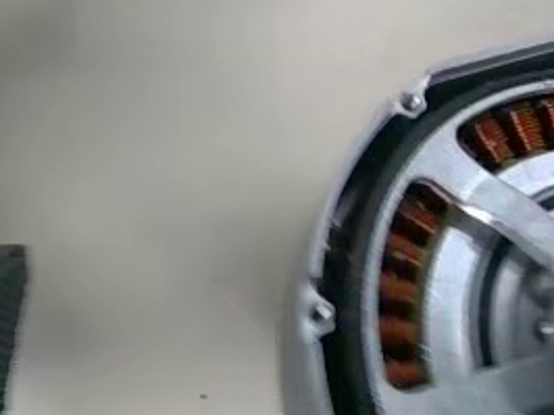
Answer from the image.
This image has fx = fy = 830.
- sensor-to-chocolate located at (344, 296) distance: no chocolate in view
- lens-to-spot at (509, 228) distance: 11 centimetres
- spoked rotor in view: yes
